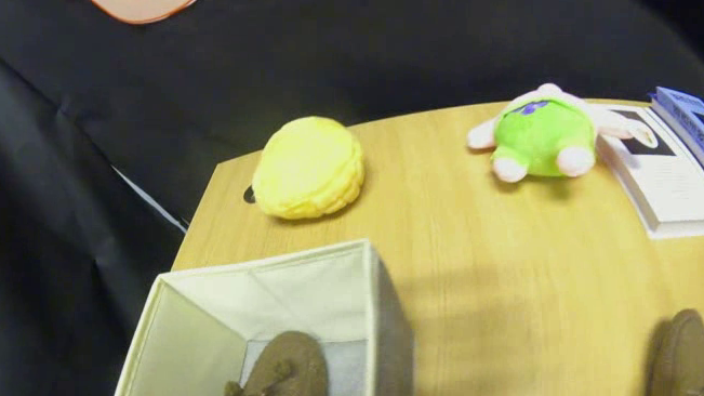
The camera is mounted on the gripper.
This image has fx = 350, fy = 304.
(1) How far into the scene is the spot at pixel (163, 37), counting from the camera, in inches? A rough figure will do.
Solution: 24
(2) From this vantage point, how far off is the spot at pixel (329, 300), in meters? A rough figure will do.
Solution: 0.27
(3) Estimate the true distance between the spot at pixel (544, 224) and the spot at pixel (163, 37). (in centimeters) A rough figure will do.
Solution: 77
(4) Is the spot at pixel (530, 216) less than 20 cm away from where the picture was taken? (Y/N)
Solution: N
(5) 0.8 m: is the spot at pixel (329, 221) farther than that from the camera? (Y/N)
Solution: N
